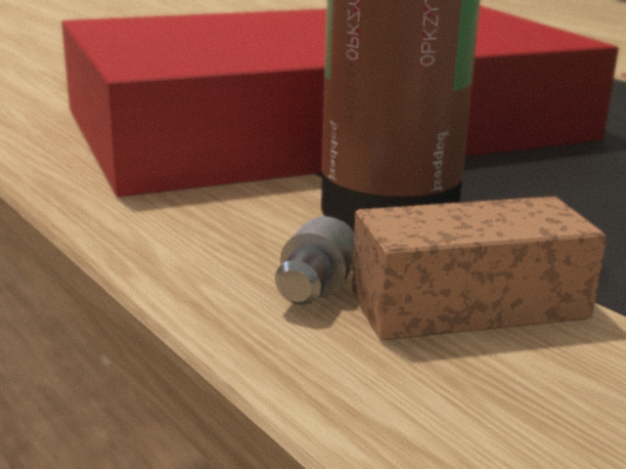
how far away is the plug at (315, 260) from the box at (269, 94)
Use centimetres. About 11 cm.
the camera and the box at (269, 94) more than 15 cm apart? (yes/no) Yes.
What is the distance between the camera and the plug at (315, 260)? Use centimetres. About 24 cm.
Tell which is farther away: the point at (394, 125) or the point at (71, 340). The point at (71, 340).
